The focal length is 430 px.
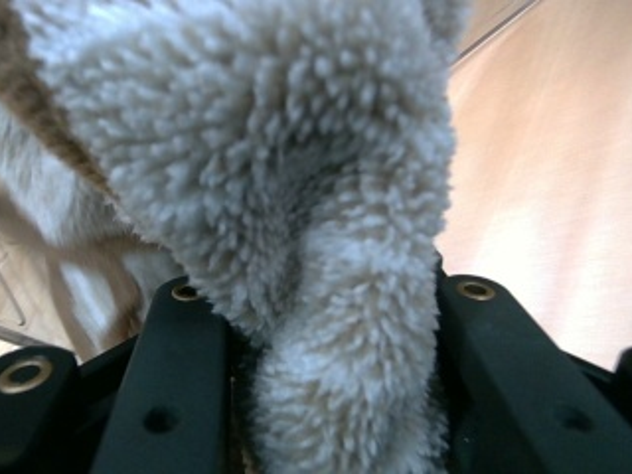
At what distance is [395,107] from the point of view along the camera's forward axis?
5.7 cm

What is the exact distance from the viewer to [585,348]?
0.124m

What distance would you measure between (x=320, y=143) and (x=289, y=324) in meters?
0.029

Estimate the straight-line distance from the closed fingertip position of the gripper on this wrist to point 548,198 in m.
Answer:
0.082

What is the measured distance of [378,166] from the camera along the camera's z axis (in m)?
0.061

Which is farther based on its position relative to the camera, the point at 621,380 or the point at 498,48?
the point at 498,48

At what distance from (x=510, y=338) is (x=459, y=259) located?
69 mm

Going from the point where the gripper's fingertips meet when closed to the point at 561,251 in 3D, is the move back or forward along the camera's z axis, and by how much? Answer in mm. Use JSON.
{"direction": "forward", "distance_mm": 24}

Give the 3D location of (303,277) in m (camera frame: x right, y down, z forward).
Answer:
(-0.002, 0.006, 0.067)

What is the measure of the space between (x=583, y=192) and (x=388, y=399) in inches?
4.63

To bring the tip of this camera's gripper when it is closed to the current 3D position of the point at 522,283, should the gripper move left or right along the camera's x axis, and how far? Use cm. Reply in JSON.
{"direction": "right", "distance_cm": 6.0}

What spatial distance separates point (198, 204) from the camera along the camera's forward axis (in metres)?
0.059

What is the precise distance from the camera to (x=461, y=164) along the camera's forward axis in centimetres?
15.0

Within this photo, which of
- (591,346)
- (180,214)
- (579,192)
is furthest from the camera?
(579,192)

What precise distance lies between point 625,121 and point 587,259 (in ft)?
0.188

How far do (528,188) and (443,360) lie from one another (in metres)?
0.093

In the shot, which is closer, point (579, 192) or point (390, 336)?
point (390, 336)

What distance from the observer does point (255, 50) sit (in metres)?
0.052

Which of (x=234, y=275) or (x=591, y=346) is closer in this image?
(x=234, y=275)

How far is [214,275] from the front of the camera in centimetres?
6.6

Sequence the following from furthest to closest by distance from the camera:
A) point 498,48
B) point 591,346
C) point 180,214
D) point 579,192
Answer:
point 498,48
point 579,192
point 591,346
point 180,214

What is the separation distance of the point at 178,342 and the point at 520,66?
16.4 centimetres

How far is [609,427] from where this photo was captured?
0.052 m

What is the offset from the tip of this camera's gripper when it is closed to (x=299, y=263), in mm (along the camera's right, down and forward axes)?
(-3, 2, -44)

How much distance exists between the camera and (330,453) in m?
0.061

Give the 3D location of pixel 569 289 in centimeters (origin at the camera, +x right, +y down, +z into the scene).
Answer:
(7.4, 1.5, 13.1)

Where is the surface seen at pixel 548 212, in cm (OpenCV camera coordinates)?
(7.3, -0.8, 14.2)
